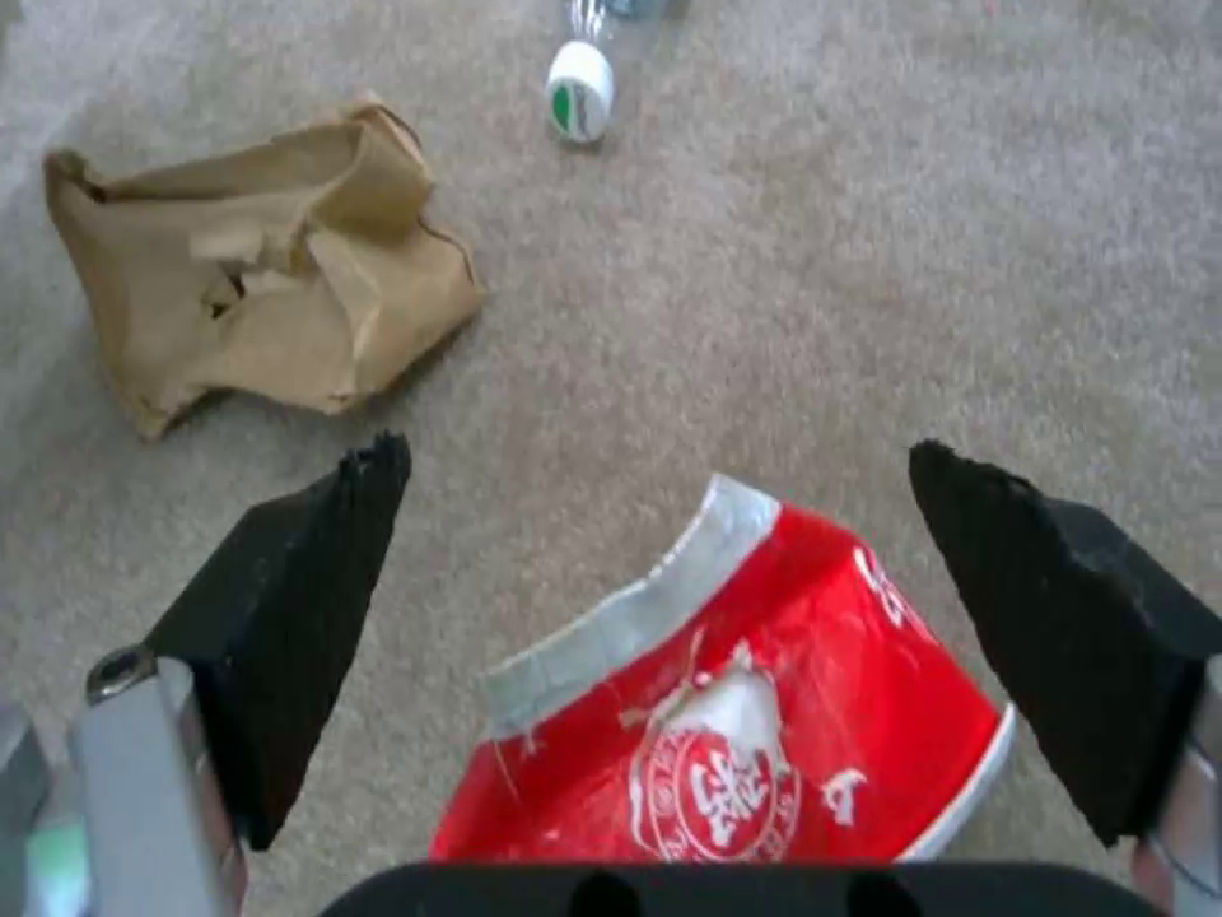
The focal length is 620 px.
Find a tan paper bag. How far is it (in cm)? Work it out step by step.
Position in the image: (278, 269)
Edges: (88, 299), (459, 241)
Size in pixels = √((459 − 88)² + (299 − 241)²) = 376 px
True size ≈ 14.7 cm
Depth = focal length × true size / size in pixels = 620 × 14.7 / 376 = 24.2 cm
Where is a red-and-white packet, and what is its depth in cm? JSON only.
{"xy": [758, 704], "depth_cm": 16.4}
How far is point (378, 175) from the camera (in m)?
0.22
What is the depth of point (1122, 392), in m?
0.23
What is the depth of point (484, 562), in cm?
22.7
